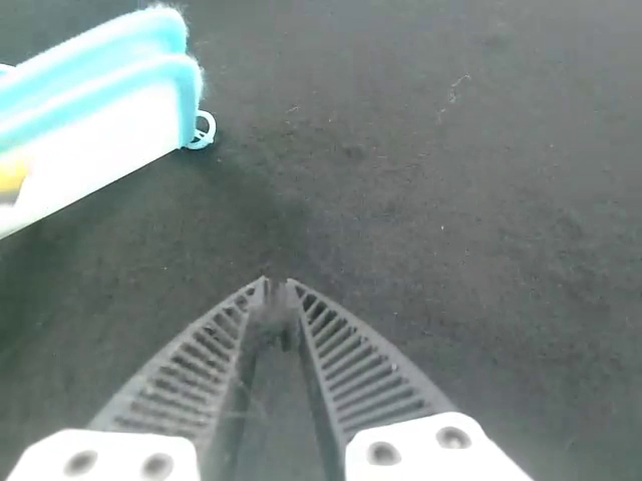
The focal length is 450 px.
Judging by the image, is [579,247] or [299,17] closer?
[579,247]

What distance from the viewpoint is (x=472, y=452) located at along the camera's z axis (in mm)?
77

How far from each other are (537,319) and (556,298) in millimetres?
14

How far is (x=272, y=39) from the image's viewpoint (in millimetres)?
298

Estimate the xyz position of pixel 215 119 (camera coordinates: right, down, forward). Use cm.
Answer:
(-5.8, -6.8, 26.6)

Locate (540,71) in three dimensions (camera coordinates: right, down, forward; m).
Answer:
(0.133, -0.097, 0.271)

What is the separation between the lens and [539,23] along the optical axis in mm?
292

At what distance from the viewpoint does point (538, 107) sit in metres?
0.257

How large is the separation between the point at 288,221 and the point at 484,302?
0.099m

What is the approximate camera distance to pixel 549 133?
0.248m

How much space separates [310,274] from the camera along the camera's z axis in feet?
0.705

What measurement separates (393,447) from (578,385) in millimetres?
143

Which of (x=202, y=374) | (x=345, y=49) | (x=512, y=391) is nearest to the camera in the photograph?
(x=202, y=374)

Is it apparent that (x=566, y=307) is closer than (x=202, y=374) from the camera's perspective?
No

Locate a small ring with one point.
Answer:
(205,130)

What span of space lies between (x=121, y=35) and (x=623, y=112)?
25.4cm

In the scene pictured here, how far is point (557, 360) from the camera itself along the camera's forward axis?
0.190m

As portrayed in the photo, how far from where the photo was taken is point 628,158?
0.776 feet
